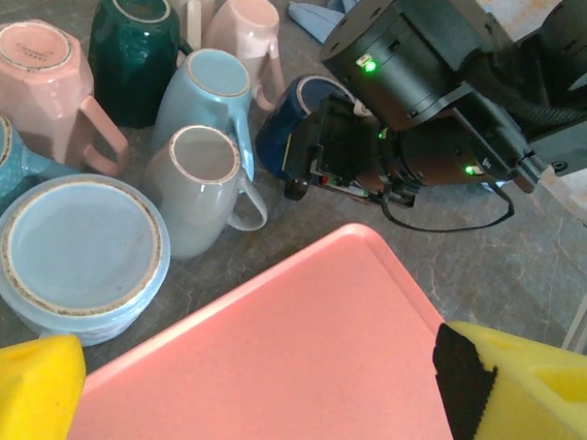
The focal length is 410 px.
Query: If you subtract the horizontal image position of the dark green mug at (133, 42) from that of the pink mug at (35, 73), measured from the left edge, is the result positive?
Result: no
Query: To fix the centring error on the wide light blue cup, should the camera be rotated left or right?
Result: left
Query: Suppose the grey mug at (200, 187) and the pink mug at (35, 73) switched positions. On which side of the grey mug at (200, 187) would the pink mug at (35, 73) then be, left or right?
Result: right
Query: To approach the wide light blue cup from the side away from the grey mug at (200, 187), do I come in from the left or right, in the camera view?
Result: left
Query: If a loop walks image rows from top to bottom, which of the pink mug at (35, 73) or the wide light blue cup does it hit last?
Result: the wide light blue cup
